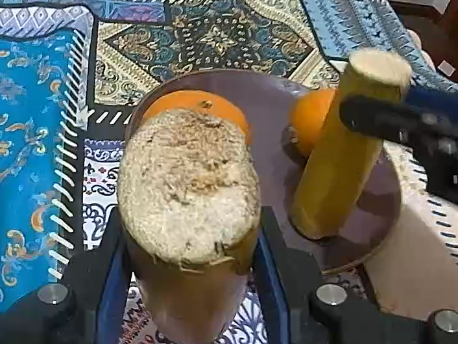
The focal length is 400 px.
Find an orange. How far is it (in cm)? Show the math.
Pixel: (310, 109)
Endpoints: (296, 147), (318, 89)
Apparent size = sqrt((318 - 296)^2 + (147 - 89)^2) = 62 px
Real size ≈ 4.4 cm
Depth = focal length * real size / apparent size = 400 * 4.4 / 62 = 28.4 cm
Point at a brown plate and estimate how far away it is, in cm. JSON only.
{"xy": [263, 97], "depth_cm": 32.3}
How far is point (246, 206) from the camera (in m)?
0.10
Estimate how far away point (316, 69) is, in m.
0.38
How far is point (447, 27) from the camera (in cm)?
190.4
